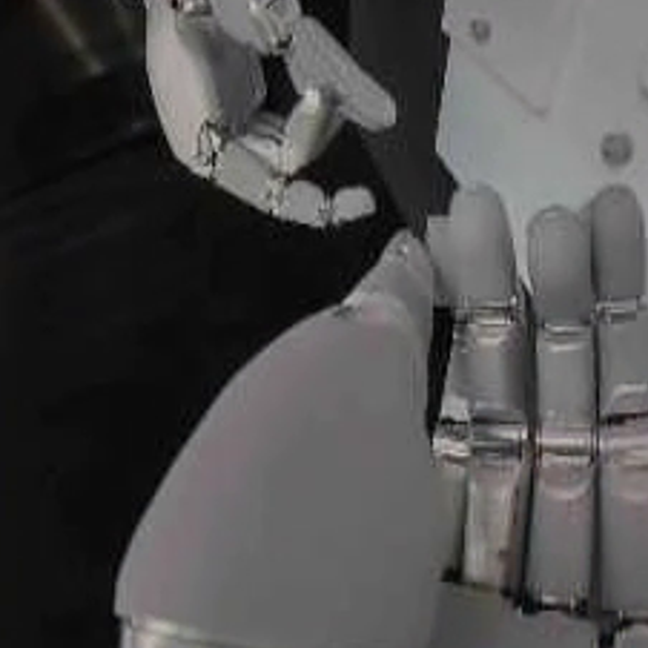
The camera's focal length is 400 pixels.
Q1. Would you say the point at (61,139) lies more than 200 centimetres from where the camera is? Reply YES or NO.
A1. NO

